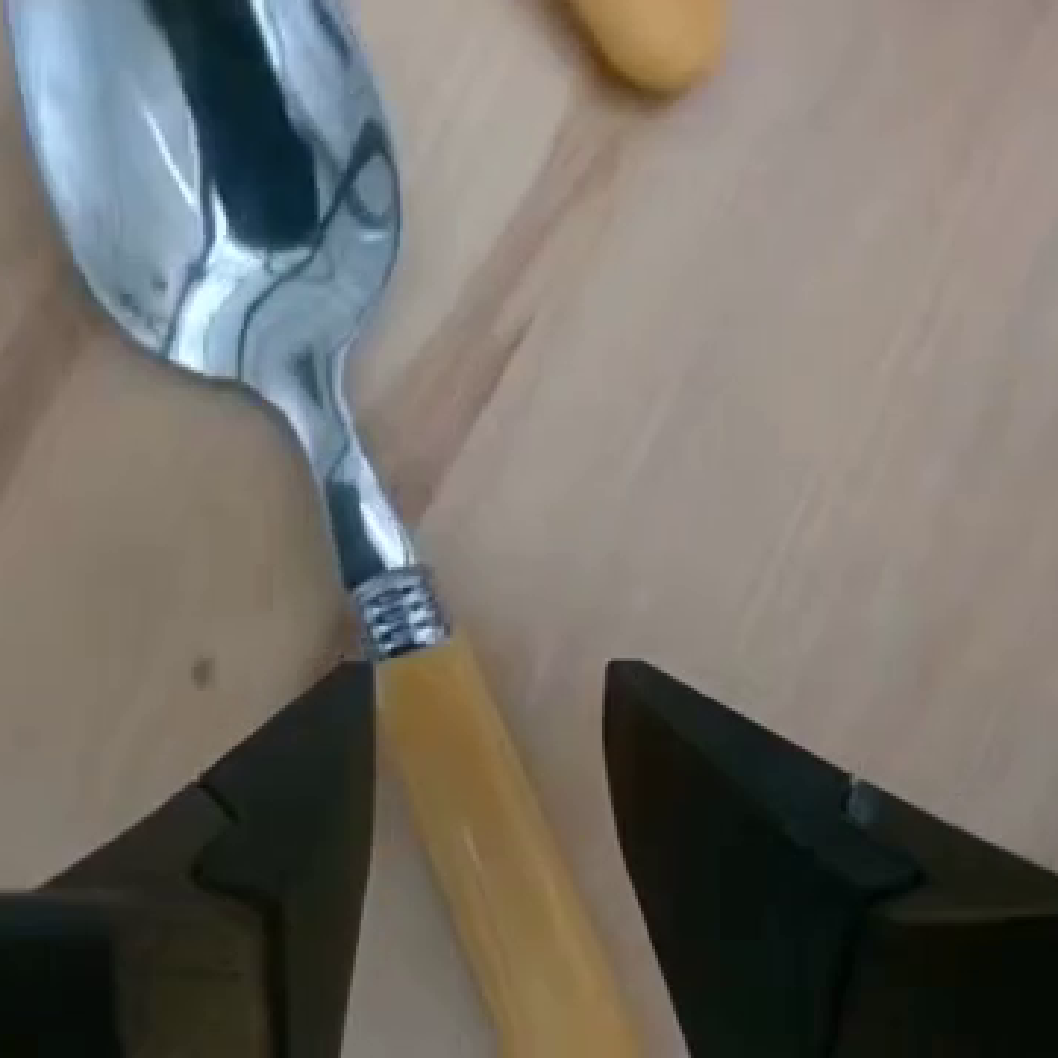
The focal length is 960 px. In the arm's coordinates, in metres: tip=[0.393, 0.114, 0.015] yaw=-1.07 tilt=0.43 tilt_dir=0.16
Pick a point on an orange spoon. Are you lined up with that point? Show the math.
Orange spoon: at (333, 501)
Where the gripper would land: (468, 686)
Offset right in the image ≈ -0.017 m
Offset up in the image ≈ 0.023 m
Image right, in the arm's axes = (cos(yaw), sin(yaw)) = (cos(-1.07), sin(-1.07)) = (0.480, -0.877)
Image up, in the arm's axes = (-sin(yaw), cos(yaw)) = (0.877, 0.480)
Move = offset right × image right + offset up × image up = -0.017 × (0.480, -0.877) + 0.023 × (0.877, 0.480) = (0.012, 0.026) m
Target = tip + move = (0.393, 0.114) + (0.012, 0.026) = (0.405, 0.140) m
Distance to move = √(0.012² + 0.026²) = 0.029 m
Lined up (within 0.02 m)? 0.029 ≥ 0.02, so no
